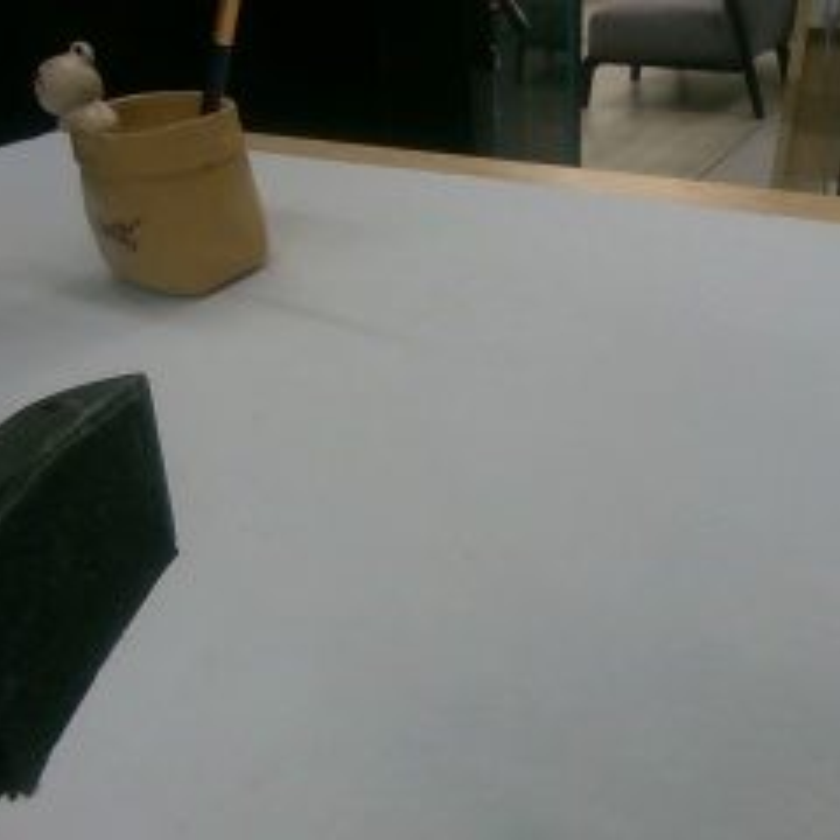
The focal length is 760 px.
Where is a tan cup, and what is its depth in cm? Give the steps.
Location: (173, 204)
Edge pixels: (90, 213), (250, 174)
Apparent size = √((250 − 90)² + (213 − 174)²) = 165 px
Physical size ≈ 7.4 cm
Distance from the camera = focal length × physical size ÷ apparent size = 760 × 7.4 ÷ 165 = 34.1 cm
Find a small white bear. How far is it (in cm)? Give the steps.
Location: (71, 85)
Edge pixels: (43, 103), (99, 83)
Apparent size = √((99 − 43)² + (103 − 83)²) = 59 px
Physical size ≈ 2.5 cm
Distance from the camera = focal length × physical size ÷ apparent size = 760 × 2.5 ÷ 59 = 32.2 cm
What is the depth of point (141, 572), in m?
0.087
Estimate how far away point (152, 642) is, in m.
0.192
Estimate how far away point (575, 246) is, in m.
0.383
